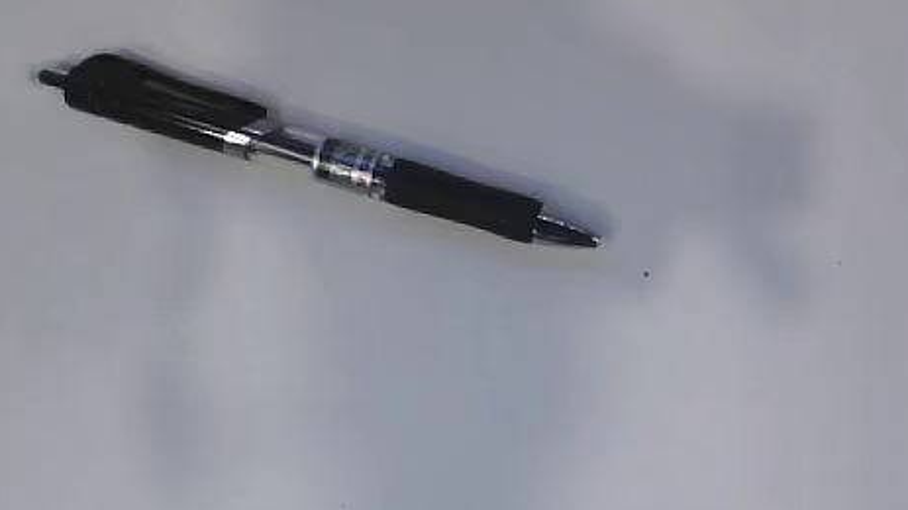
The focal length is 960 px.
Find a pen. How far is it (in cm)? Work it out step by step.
Location: (124, 89)
Endpoints: (54, 68), (590, 231)
Size in pixels = √((590 - 54)² + (231 - 68)²) = 560 px
Real size ≈ 14.6 cm
Depth = focal length × real size / size in pixels = 960 × 14.6 / 560 = 25.0 cm
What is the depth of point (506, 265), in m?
0.247
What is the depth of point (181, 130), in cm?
24.3
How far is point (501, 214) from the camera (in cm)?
23.7
